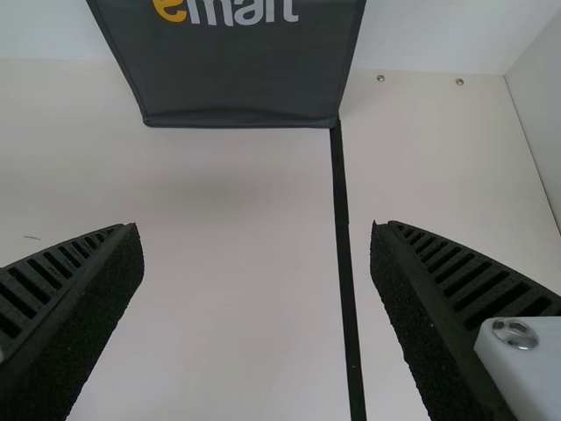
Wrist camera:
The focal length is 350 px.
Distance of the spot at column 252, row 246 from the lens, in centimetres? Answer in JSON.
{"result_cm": 45.1}
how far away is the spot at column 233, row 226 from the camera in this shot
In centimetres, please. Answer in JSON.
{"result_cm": 46.1}
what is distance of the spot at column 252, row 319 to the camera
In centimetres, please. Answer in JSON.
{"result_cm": 41.2}
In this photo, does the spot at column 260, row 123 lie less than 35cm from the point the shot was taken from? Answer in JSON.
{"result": false}
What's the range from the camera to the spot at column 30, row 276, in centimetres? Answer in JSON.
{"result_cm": 8.1}
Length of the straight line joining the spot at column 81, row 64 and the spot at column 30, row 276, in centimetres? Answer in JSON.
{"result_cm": 62.1}
